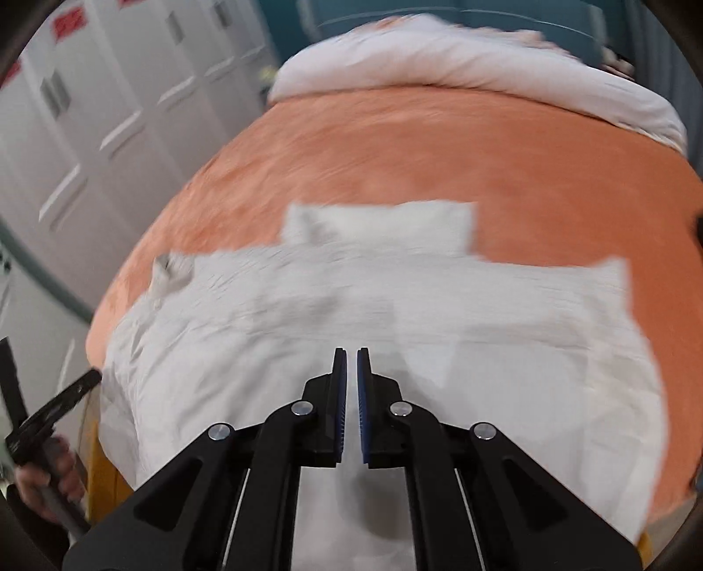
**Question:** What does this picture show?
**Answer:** A black two-fingered gripper is held over a bed with an orange cover and a white cloth spread across it.

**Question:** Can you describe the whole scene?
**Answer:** A bed with an orange cover fills most of the view, with a rumpled white cloth laid over its near part and white bedding bunched at the far end. Pale cupboard doors with red labels stand along the left side, and a hand holding a black device is visible at the left edge. The black fingers of a gripper reach in from the bottom.

**Question:** Need the camera-distance difference: the spot at pixel x=140, y=191 minus the spot at pixel x=305, y=319. Reply in plain English.
**Answer:** Estimated 67.3 centimeters.

**Question:** Who's farther from the camera here, the bed cover at x=440, y=145 or the spot at pixel x=256, y=95? Reply in plain English.
**Answer:** The spot at pixel x=256, y=95 is farther.

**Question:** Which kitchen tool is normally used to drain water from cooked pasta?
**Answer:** A colander

